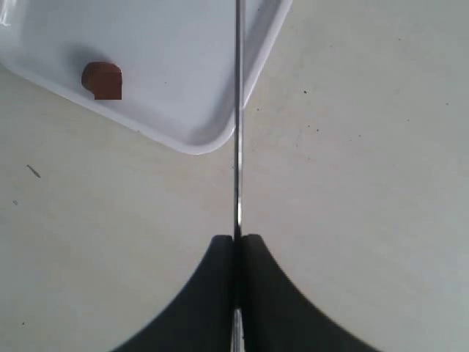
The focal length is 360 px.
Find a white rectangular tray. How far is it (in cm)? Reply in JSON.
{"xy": [171, 47], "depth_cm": 25.3}
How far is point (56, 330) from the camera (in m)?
0.308
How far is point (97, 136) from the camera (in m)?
0.273
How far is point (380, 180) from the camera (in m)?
0.248
